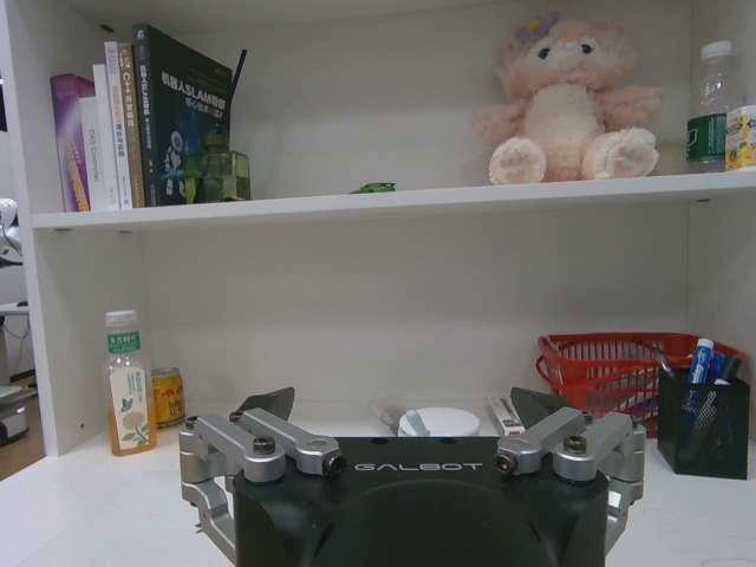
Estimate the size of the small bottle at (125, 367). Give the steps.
Actual size ≈ 20.4 cm
Opposite edges: (119, 311), (135, 452)
Apparent size = √((135 - 119)² + (452 - 311)²) = 142 px
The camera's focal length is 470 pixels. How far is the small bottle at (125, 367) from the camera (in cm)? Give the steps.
Depth = focal length · actual size / apparent size = 470 · 20.4 / 142 = 67.5 cm
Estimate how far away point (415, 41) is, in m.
0.777
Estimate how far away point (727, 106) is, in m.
0.602
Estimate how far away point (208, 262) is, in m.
0.863
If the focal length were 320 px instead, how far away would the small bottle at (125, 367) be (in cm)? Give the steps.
Depth = focal length · actual size / apparent size = 320 · 20.4 / 142 = 46.0 cm
